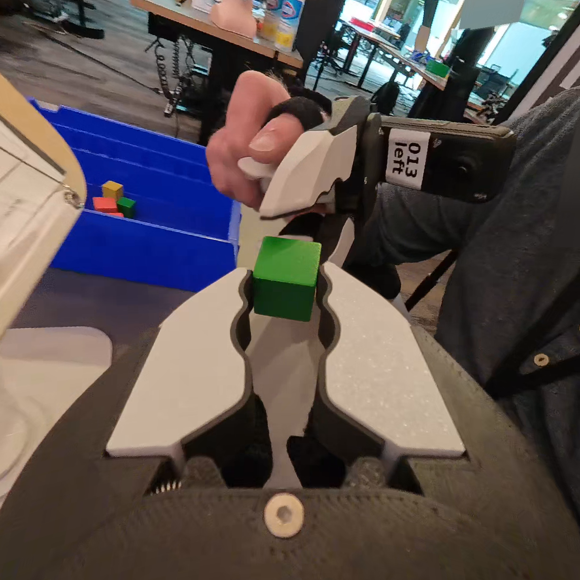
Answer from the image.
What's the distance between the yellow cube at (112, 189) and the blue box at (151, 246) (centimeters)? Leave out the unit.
19.1
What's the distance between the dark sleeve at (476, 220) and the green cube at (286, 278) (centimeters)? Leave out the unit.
34.9
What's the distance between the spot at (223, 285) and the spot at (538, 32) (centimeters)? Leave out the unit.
682.3
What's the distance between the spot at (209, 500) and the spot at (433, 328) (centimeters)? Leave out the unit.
196.2
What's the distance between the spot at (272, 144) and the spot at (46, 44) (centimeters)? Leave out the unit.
374.0
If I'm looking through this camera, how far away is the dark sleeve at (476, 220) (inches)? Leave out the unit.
15.1
